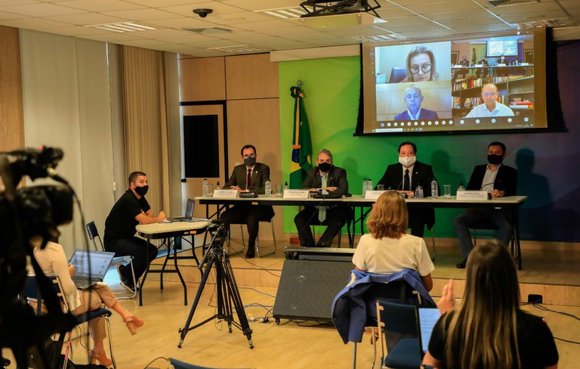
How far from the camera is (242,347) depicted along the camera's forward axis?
5.18 meters

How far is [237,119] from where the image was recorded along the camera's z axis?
980 centimetres

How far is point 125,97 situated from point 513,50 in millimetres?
5048

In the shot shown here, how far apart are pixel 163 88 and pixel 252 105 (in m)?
1.31

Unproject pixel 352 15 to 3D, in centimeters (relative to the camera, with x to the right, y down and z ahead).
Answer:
(56, -152, 598)

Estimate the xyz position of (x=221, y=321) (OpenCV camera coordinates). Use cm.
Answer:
(-61, 122, 590)

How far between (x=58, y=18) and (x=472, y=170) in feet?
17.1

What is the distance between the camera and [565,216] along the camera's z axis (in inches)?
317

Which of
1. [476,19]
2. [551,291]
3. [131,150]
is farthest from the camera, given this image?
[131,150]

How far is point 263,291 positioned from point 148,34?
3.29 meters

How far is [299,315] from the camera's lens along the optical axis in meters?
5.69

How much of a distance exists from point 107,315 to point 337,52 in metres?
5.56

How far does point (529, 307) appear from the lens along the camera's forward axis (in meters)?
6.05

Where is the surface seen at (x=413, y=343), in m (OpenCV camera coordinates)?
(0.66, 0.85, 3.54)

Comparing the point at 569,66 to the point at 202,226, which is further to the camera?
the point at 569,66

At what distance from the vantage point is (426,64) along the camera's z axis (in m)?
8.53

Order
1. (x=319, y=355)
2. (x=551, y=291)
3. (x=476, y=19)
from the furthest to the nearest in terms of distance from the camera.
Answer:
(x=476, y=19) → (x=551, y=291) → (x=319, y=355)

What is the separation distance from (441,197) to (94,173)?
4.40 meters

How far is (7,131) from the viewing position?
7.26 meters

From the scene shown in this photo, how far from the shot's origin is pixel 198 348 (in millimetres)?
5172

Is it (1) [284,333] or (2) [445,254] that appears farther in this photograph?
(2) [445,254]

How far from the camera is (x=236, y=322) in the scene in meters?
5.92

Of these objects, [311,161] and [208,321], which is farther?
[311,161]
